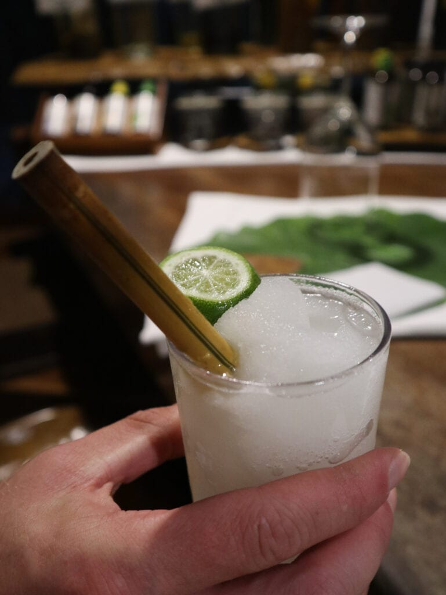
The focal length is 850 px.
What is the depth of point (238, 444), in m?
0.291
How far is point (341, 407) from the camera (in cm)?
28.5
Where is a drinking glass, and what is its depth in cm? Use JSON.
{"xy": [279, 412], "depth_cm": 27.9}
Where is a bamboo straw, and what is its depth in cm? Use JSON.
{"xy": [121, 256], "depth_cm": 27.2}
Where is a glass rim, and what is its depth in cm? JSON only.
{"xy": [301, 383], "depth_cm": 27.3}
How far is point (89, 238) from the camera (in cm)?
26.8
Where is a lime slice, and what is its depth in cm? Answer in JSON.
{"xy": [212, 278], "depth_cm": 31.7}
